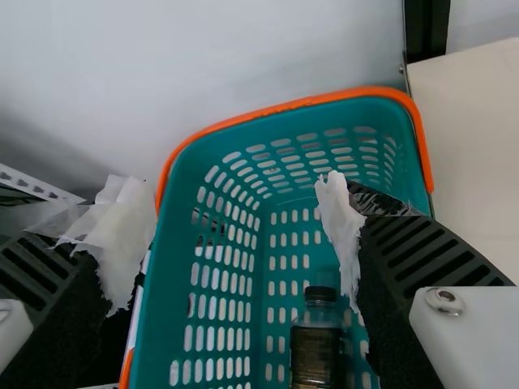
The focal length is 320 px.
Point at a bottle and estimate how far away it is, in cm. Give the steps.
Location: (318, 330)
Opposite edges: (290, 337), (343, 337)
Size in pixels = 343 - 290 = 53 px
Actual size ≈ 6.0 cm
Distance = focal length * actual size / size in pixels = 320 * 6.0 / 53 = 36.2 cm
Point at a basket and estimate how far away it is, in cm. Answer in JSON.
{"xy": [240, 247], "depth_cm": 45.7}
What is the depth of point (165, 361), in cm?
31.7
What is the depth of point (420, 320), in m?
0.065
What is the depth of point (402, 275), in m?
0.080
